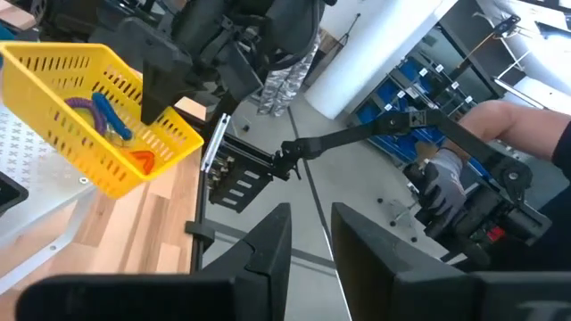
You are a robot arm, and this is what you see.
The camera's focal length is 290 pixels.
If you cut the picture in two and binned the half without the yellow basket at (54, 71), which half, left or right, did you bin? right
If a curtain were drawn across the photo starting from the right edge, would the yellow basket at (54, 71) be hidden before the centre is? no
